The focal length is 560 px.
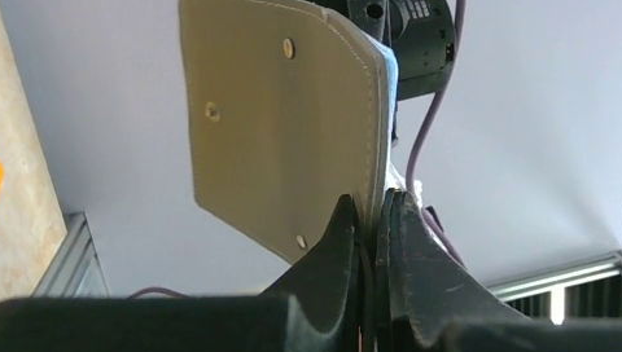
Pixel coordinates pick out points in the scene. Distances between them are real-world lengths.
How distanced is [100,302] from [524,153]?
96.4 cm

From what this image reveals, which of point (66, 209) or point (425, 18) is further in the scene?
point (66, 209)

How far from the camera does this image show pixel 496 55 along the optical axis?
2.774 feet

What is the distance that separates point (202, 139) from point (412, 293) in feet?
0.402

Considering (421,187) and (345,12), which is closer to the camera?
(345,12)

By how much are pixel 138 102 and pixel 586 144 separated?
0.736 meters

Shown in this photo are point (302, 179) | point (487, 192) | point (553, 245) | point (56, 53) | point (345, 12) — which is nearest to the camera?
point (302, 179)

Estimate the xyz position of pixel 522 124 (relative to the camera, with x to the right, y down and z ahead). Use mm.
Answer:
(355, -85, 900)

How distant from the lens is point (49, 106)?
0.811 meters

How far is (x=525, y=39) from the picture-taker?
840 mm

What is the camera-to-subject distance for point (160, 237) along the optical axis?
0.918m

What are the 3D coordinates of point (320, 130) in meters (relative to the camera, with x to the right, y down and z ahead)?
(0.003, -0.012, 0.149)

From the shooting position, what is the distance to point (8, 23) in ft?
2.488

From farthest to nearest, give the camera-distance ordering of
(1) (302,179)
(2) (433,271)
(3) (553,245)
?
(3) (553,245) > (1) (302,179) > (2) (433,271)

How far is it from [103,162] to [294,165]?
0.754 metres

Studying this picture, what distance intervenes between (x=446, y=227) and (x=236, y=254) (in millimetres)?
356

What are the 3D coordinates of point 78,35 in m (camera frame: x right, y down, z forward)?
(-0.308, -0.190, 0.776)

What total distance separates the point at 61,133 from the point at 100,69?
0.110 m

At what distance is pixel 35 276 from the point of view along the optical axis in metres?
0.702

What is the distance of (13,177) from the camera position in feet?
2.230

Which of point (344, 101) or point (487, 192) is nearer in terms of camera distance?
point (344, 101)

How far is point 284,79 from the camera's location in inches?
6.20

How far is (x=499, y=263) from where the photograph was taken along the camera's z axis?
100.6cm
